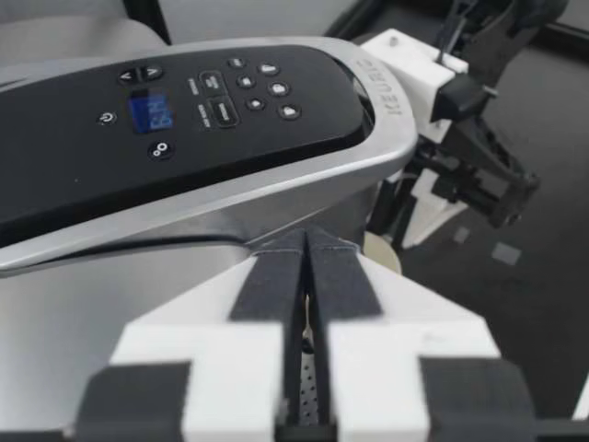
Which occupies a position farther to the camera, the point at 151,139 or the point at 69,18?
the point at 69,18

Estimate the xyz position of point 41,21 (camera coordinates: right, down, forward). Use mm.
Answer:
(-150, -109, 324)

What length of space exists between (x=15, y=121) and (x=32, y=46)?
70 millimetres

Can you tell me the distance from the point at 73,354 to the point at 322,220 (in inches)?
4.78

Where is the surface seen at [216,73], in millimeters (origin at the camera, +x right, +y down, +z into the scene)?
(-45, -68, 274)

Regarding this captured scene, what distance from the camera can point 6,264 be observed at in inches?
8.61

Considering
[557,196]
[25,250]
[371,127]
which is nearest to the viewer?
[25,250]

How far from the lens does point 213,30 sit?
55.0 centimetres

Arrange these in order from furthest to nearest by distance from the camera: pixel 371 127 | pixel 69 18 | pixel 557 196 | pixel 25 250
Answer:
1. pixel 557 196
2. pixel 69 18
3. pixel 371 127
4. pixel 25 250

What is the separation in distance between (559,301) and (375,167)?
342 millimetres

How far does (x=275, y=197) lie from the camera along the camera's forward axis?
246 mm

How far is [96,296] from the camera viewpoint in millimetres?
218

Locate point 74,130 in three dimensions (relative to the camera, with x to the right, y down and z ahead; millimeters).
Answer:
(-101, -37, 249)

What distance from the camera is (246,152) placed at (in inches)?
9.69

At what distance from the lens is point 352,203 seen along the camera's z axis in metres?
0.28

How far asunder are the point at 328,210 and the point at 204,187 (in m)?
0.06

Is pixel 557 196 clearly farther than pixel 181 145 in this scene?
Yes

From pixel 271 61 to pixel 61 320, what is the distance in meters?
0.15

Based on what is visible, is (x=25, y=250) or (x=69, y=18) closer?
(x=25, y=250)

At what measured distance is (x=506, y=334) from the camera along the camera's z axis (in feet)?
1.68

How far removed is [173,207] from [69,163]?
1.85 inches

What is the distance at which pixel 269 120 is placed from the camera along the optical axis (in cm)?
25.9

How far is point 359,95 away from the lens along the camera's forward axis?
0.28 meters
